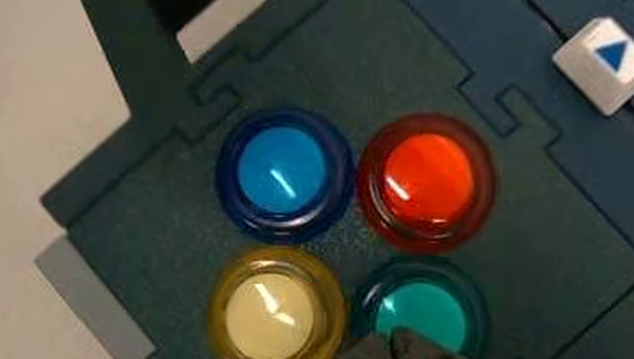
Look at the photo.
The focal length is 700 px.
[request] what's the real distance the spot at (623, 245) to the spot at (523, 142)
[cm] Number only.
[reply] 3.3
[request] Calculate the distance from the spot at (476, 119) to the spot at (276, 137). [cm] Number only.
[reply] 4.7
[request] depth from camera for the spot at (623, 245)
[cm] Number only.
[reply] 15.8
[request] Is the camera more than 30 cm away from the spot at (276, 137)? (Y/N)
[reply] N
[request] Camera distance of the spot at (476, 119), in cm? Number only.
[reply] 16.5
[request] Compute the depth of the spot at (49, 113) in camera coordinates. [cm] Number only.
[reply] 26.5
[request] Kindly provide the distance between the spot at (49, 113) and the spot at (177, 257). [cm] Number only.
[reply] 12.6
